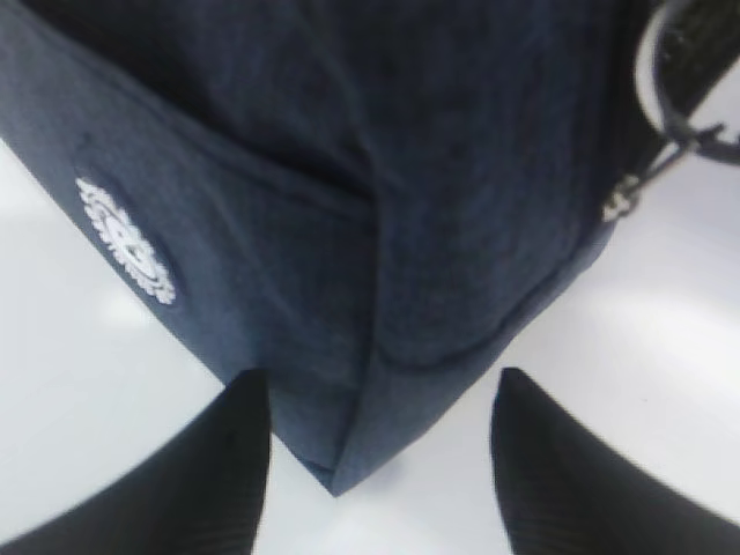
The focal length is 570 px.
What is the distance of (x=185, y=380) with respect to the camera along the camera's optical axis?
201 mm

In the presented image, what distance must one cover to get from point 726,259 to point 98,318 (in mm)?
227

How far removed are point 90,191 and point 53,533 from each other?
8.2 centimetres

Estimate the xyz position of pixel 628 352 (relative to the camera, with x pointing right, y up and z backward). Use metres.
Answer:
(0.087, -0.032, -0.193)

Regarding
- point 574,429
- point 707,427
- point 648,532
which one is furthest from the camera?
point 707,427

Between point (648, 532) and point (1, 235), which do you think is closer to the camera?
point (648, 532)

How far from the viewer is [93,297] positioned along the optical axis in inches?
8.46

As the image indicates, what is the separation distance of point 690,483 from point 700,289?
2.55 inches

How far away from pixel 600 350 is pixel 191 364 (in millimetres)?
142

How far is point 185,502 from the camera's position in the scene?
7.2cm

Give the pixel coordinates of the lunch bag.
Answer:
[382,208]

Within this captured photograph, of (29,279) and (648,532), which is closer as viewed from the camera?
(648,532)

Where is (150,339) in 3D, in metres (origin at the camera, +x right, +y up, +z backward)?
(-0.079, -0.029, -0.207)

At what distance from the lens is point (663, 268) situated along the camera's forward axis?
0.203m

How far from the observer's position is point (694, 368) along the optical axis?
19.0 centimetres

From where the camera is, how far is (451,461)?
18.5 cm

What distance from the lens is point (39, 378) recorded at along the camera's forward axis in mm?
205

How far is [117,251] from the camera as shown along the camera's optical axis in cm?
14.0
